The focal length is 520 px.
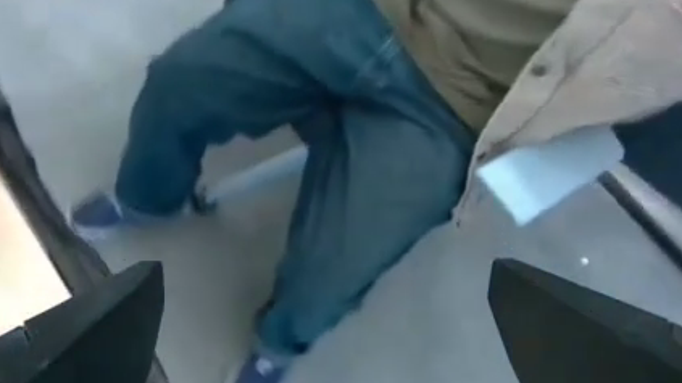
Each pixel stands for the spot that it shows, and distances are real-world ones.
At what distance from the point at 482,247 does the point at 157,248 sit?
0.89m

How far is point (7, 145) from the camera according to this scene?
320mm

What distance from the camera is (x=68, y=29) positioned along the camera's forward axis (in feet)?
4.43

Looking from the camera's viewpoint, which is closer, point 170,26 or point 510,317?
point 510,317

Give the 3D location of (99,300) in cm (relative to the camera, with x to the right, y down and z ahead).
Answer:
(-3.9, 1.8, 8.1)

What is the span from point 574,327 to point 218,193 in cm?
123.2

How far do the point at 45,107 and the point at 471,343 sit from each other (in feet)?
4.05

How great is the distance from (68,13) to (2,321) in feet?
4.34

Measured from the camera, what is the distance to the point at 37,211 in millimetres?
340

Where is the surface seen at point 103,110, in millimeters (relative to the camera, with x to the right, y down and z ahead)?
(-609, -210, 1282)

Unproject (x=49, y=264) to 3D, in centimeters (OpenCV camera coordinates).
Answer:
(-19.6, 4.9, 33.1)

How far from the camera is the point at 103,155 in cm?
123.2

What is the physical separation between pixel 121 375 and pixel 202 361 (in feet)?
3.64

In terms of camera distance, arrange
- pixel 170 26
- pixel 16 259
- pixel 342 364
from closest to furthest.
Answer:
pixel 16 259 → pixel 342 364 → pixel 170 26

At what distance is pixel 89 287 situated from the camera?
1.096ft

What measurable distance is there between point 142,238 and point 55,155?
303 mm

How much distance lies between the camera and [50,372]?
0.06 meters

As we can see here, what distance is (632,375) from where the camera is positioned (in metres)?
0.07

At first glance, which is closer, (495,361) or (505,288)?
(505,288)

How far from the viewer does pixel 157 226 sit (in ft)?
3.93

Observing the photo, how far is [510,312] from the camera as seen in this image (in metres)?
0.10

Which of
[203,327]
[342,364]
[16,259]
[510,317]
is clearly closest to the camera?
[510,317]
